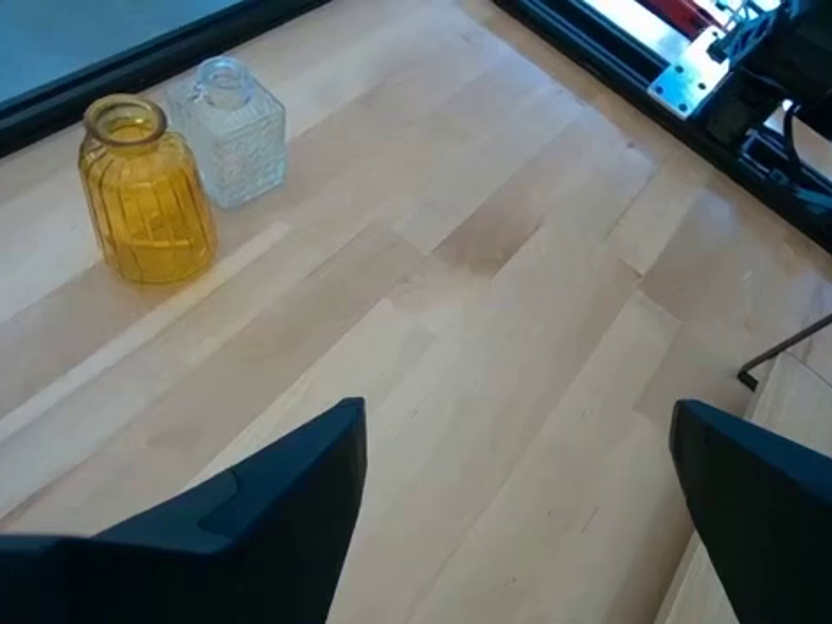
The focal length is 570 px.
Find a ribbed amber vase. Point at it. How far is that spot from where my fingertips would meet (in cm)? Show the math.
Where the fingertips would meet: pixel (518, 421), depth ≈ 11.0 cm
Ribbed amber vase: pixel (153, 222), depth ≈ 31.3 cm
Forward = object depth - fingertip depth = 31.3 - 11.0 = 20.3 cm
Right of the fingertips ≈ -18.3 cm
Down from the fingertips ≈ -7.4 cm
Total distance = sqrt(forward^2 + right^2 + down^2) = sqrt(20.3^2 + (-18.3)^2 + (-7.4)^2) = 28.3 cm
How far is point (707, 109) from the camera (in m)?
0.570
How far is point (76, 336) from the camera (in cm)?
32.9
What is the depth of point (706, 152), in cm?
58.3
